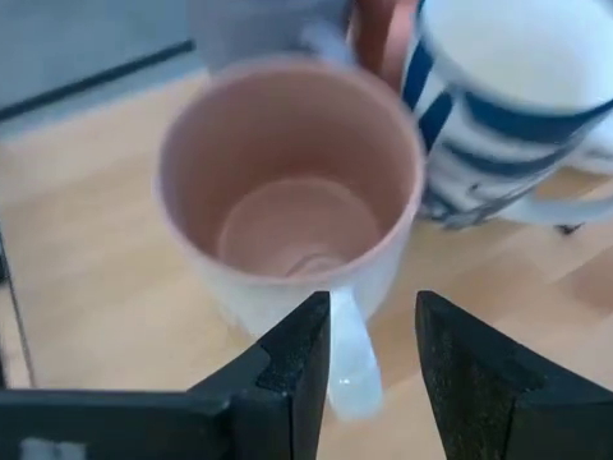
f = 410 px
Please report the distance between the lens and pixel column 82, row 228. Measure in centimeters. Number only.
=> 22.7
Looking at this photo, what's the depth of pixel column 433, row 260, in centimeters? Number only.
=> 37.3
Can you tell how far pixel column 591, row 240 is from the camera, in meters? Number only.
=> 0.378
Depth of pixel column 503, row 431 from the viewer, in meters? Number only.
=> 0.060
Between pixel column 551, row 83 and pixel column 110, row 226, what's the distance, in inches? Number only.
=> 8.5
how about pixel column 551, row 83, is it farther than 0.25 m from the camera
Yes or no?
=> No
